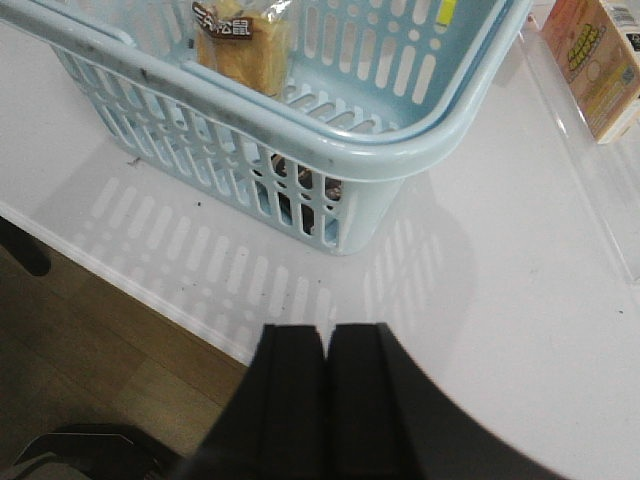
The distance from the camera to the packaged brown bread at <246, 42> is 16.3 in.
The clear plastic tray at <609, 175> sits 18.0 in from the camera.
